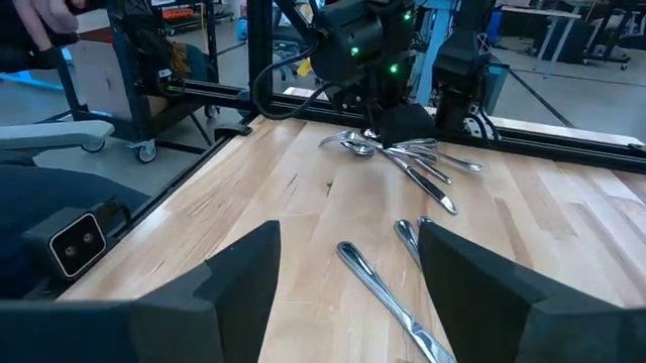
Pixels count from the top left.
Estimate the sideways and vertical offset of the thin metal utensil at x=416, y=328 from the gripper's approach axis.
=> 0.067 m to the right / 0.154 m down
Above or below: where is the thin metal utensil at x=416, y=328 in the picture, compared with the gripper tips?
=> below
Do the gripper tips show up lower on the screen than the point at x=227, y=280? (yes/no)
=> no
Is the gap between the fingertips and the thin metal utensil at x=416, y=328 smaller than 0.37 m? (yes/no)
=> yes
